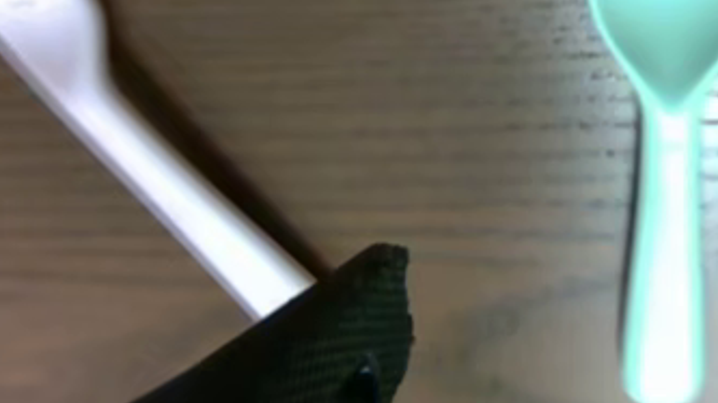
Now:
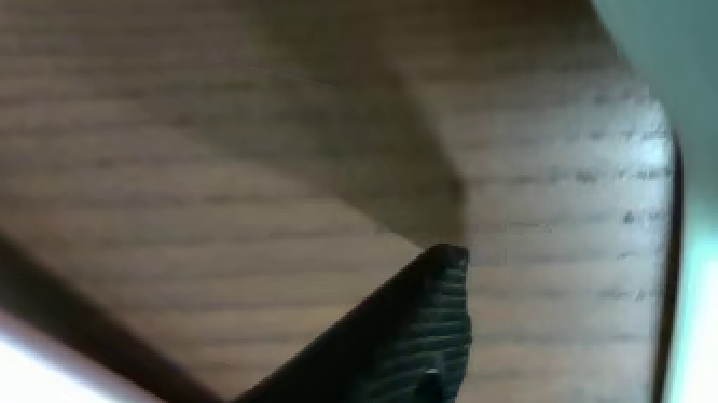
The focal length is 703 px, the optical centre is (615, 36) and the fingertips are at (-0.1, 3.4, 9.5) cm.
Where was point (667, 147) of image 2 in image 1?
[633, 108]
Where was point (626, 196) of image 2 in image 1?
[609, 139]
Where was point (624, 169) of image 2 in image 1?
[607, 120]
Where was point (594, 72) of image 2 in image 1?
[592, 60]
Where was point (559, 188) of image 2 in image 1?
[567, 131]
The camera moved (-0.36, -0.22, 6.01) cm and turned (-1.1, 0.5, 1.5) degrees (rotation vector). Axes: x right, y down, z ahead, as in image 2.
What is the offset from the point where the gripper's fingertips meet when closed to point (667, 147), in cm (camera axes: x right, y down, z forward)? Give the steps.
Match in image 1: (633, 108)
Lens distortion: small
With the camera's turn undone = (633, 108) rotated by (1.1, -0.5, -1.5) degrees = (629, 94)
Parallax in y = 94 - 147 = -53 px
Pixels from centre = 94 - 36 = 58 px
Depth = (focal length * move down - pixels from centre * move ahead) / parallax = (703 * (-0.22) - 58 * 6.01) / (-53) = (-154.66 - 348.58) / (-53) = -503.24 / (-53) = 9.5 cm
Right of the camera = (x - centre x) * depth / focal length = (667 - 615) * 9.5 / 703 = 0.7 cm
Down from the camera = (y - centre y) * depth / focal length = (147 - 36) * 9.5 / 703 = 1.5 cm
Offset = (right, down, depth) - fingertips = (0.7, 1.5, 9.5) - (-0.1, 3.4, 9.5) = (0.8, -1.9, 0.0) cm
If I closed now, would that point be between the fingertips? maybe
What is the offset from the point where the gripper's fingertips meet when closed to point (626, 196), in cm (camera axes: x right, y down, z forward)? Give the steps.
Match in image 1: (609, 139)
Lens distortion: small
With the camera's turn undone = (609, 139) rotated by (1.1, -0.5, -1.5) degrees = (605, 125)
Parallax in y = 125 - 196 = -71 px
Pixels from centre = 125 - 36 = 89 px
Depth = (focal length * move down - pixels from centre * move ahead) / parallax = (703 * (-0.22) - 89 * 6.01) / (-71) = (-154.66 - 534.89) / (-71) = -689.55 / (-71) = 9.7 cm
Right of the camera = (x - centre x) * depth / focal length = (626 - 615) * 9.7 / 703 = 0.2 cm
Down from the camera = (y - centre y) * depth / focal length = (196 - 36) * 9.7 / 703 = 2.2 cm
Offset = (right, down, depth) - fingertips = (0.2, 2.2, 9.7) - (-0.1, 3.4, 9.5) = (0.3, -1.2, 0.2) cm
If I closed now, would that point be between the fingertips? maybe
